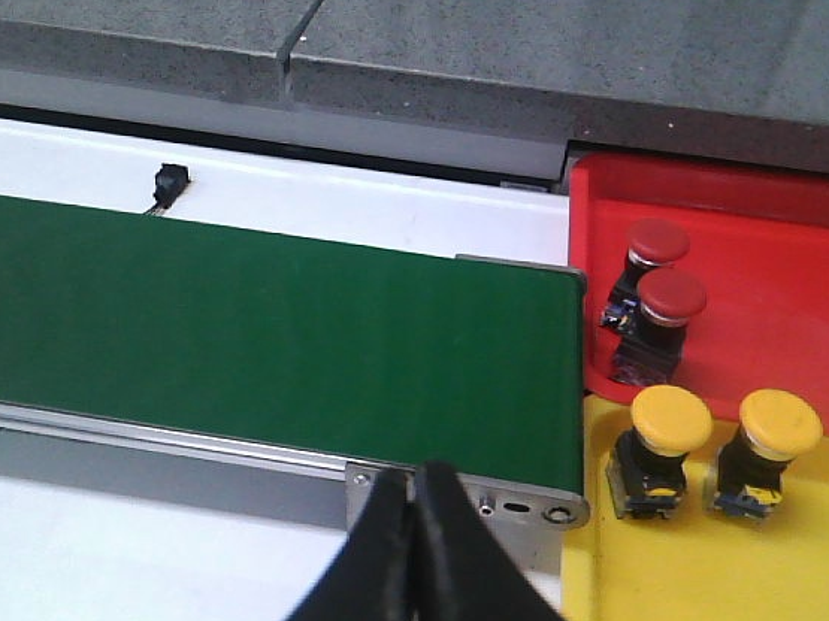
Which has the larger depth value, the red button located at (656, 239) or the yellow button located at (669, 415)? The red button sits farther back.
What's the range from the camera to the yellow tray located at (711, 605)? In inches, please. Close to 14.6 inches.
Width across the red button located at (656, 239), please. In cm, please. About 3.5 centimeters across.
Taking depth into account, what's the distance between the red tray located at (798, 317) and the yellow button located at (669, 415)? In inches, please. ~8.6 inches
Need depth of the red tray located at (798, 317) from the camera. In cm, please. It's about 51.7 centimeters away.
